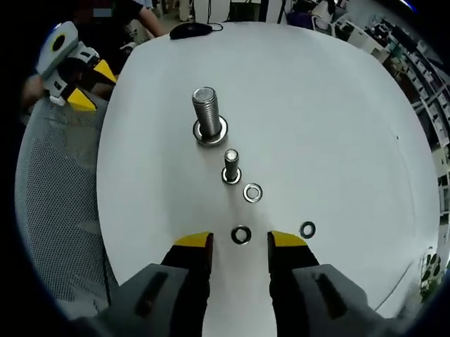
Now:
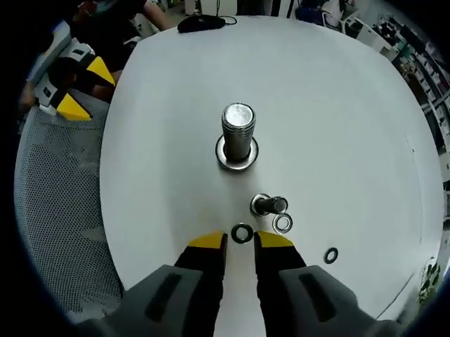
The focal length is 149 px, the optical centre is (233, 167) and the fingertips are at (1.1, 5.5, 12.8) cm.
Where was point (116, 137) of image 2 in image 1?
[114, 129]
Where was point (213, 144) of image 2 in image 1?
[191, 126]
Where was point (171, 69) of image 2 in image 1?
[163, 71]
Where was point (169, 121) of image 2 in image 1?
[162, 117]
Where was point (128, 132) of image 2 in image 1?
[124, 124]
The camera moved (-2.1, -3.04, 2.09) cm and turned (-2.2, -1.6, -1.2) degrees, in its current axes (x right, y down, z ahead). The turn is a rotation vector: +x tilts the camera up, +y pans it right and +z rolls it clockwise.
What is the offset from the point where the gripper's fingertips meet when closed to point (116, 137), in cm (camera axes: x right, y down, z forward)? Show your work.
In image 1: (114, 129)
Lens distortion: too large to triangulate
Estimated depth ≈ 15.0 cm
Right of the camera ≈ -15.8 cm
Down from the camera ≈ -4.0 cm
Offset = (right, down, depth) − fingertips = (-15.8, -4.0, 15.0) − (1.1, 5.5, 12.8) = (-16.9, -9.5, 2.2) cm
Between the fingers? no
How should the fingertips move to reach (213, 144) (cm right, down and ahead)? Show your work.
In image 1: (191, 126)
Lens distortion: too large to triangulate
Estimated depth ≈ 14.3 cm
Right of the camera = (x − centre x) × depth ÷ focal length = (213 − 233) × 14.3 ÷ 149 = -1.9 cm
Down from the camera = (y − centre y) × depth ÷ focal length = (144 − 167) × 14.3 ÷ 149 = -2.2 cm
Offset = (right, down, depth) − fingertips = (-1.9, -2.2, 14.3) − (1.1, 5.5, 12.8) = (-3.0, -7.7, 1.5) cm
Between the fingers? no
